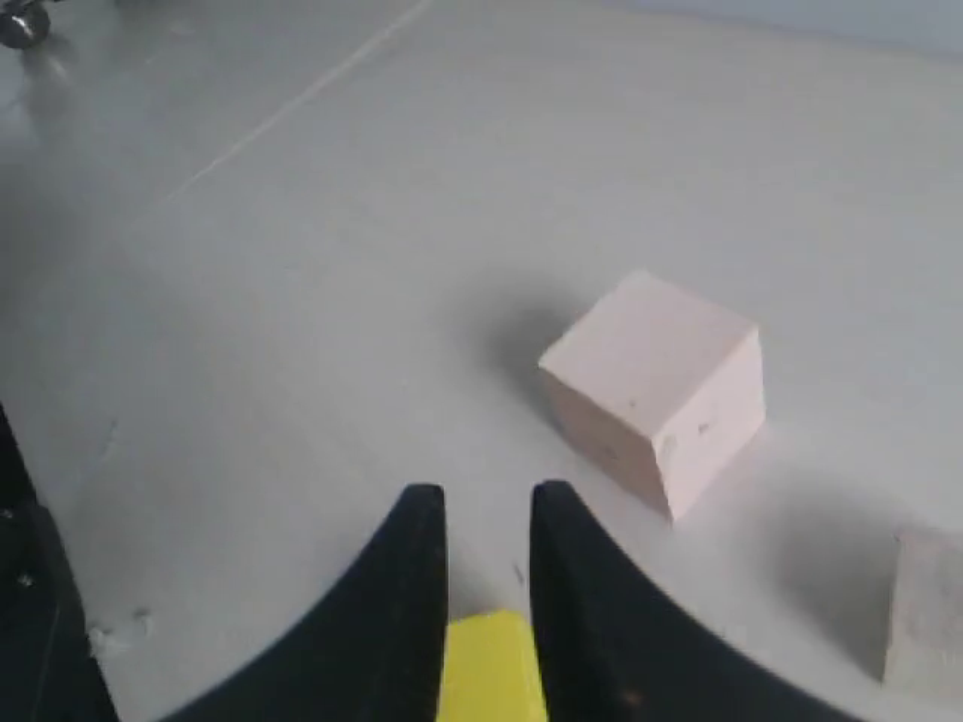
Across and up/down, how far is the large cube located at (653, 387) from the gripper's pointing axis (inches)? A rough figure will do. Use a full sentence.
The in-plane displacement from the gripper axis to the large cube located at (653, 387) amounts to 3 in right and 3 in down.
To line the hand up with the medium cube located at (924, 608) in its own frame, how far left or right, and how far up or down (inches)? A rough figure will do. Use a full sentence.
The sideways and vertical offset from the gripper's axis to the medium cube located at (924, 608) is 7 in right and 5 in down.
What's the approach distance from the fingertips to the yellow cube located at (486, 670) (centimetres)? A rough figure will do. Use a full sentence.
The approach depth from the fingertips to the yellow cube located at (486, 670) is about 15 cm.
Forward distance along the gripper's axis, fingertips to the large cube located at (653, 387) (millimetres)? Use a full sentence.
The forward distance from the fingertips along the gripper's pointing direction to the large cube located at (653, 387) is 231 mm.
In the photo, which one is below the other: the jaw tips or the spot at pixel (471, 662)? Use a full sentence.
In the photo, the spot at pixel (471, 662) is below the jaw tips.
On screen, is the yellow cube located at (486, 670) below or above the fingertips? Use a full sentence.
The yellow cube located at (486, 670) appears below the fingertips in the image.
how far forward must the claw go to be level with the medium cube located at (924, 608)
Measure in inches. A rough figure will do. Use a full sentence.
Measured along the approach axis, the fingertips are short of the medium cube located at (924, 608) by 5 in.
